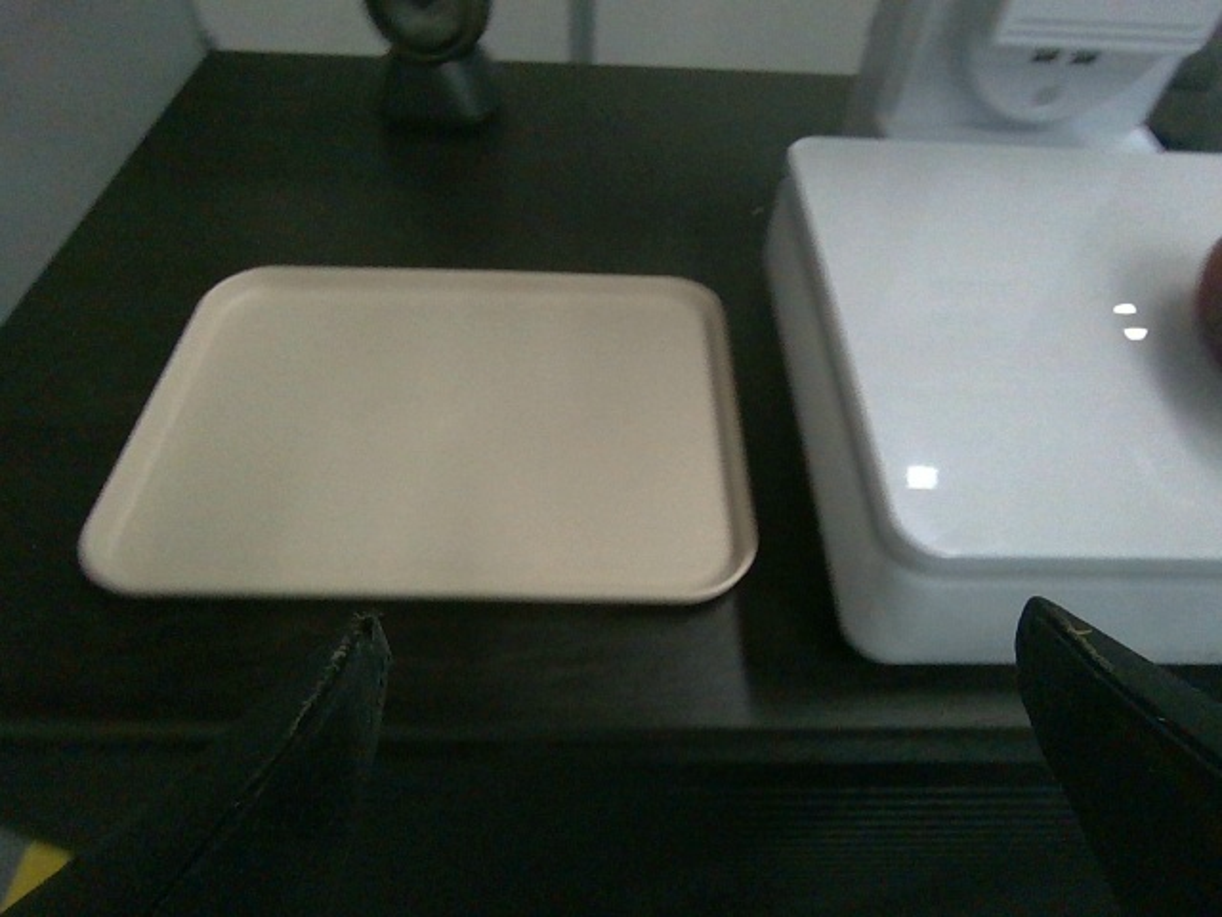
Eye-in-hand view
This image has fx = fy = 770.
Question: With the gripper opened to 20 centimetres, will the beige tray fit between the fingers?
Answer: No

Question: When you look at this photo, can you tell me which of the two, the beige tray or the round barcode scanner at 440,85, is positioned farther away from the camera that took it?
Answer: round barcode scanner

